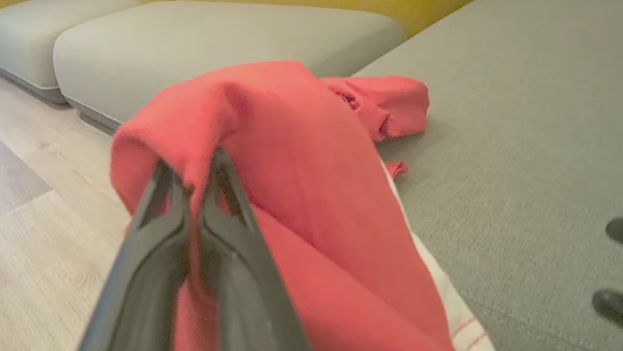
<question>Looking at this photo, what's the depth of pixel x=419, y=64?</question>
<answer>31.1 inches</answer>
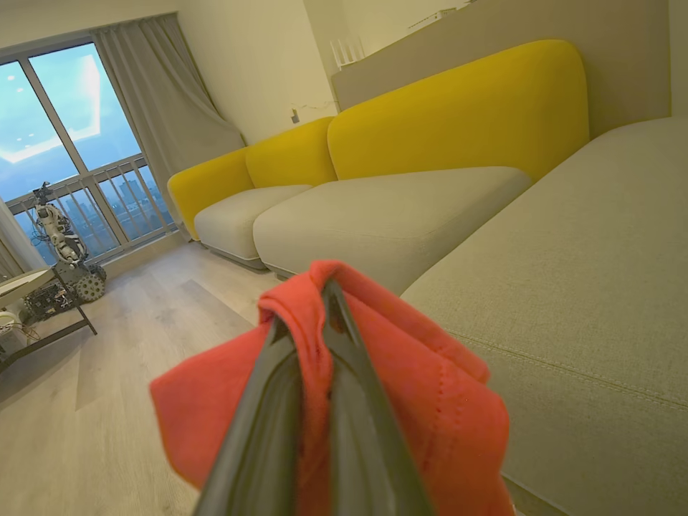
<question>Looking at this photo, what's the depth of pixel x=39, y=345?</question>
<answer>71.3 inches</answer>
